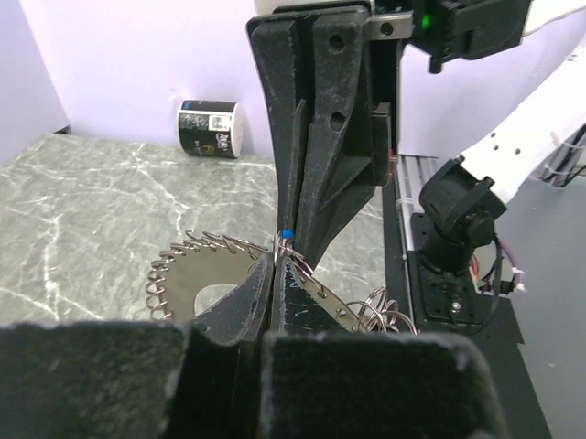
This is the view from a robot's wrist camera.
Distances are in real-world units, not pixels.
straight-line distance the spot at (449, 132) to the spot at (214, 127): 445 millimeters
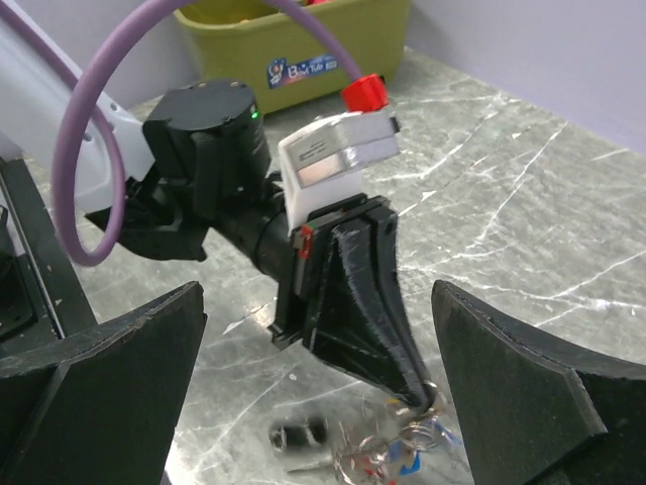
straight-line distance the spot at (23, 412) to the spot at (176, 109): 207 millimeters
